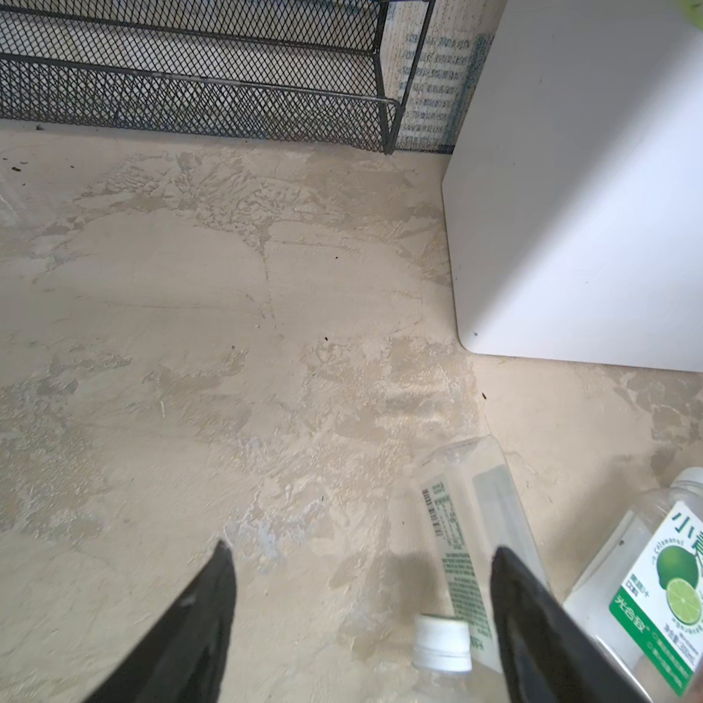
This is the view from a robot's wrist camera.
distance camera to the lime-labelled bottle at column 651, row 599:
9.3 inches.
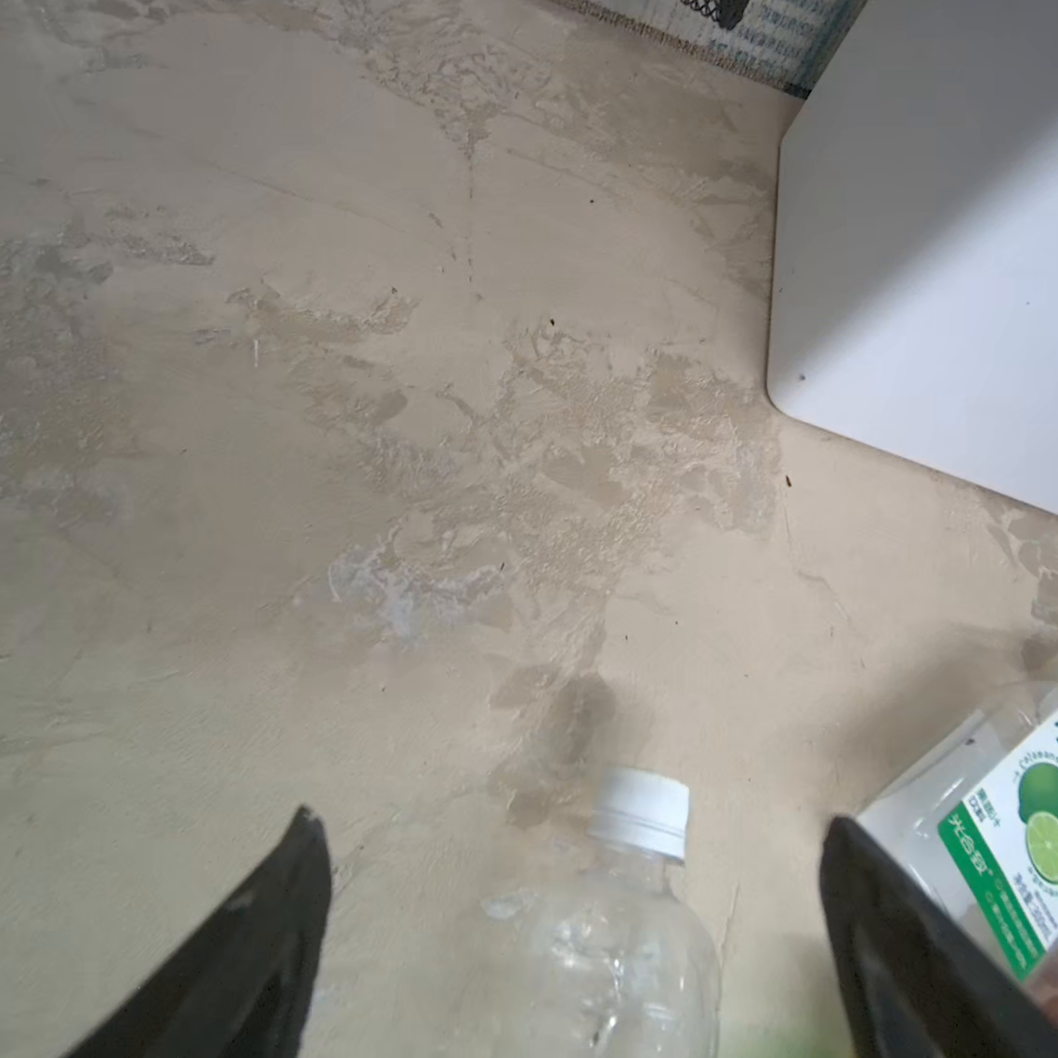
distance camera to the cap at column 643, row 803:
7.6 inches.
